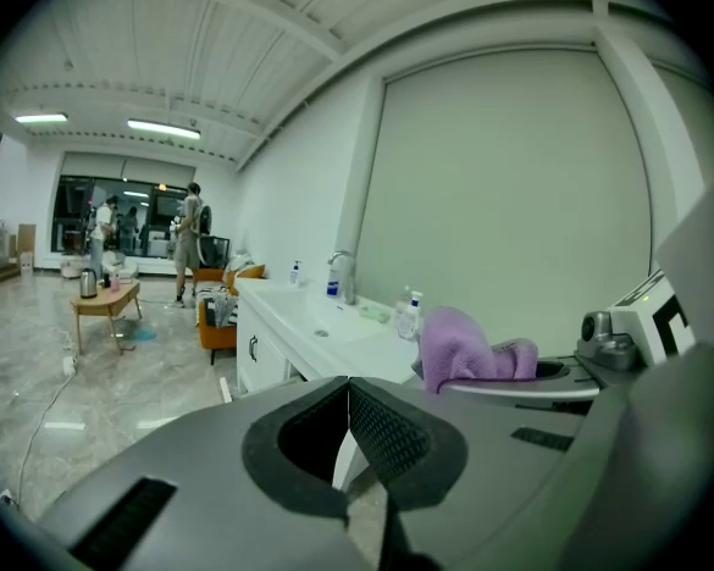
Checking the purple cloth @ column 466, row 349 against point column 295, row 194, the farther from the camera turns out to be point column 295, row 194.
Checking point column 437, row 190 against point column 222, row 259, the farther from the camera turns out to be point column 222, row 259.
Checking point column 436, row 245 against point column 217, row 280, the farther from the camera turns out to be point column 217, row 280.
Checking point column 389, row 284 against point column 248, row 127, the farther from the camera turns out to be point column 248, row 127.
